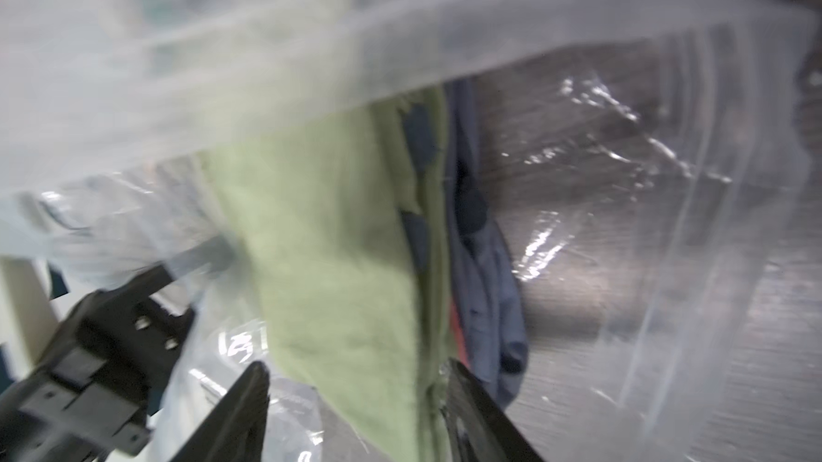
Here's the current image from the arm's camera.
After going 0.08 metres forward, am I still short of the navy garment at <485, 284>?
nope
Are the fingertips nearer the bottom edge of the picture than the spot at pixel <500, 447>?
nope
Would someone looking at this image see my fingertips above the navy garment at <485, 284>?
nope
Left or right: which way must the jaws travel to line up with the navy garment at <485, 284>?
right
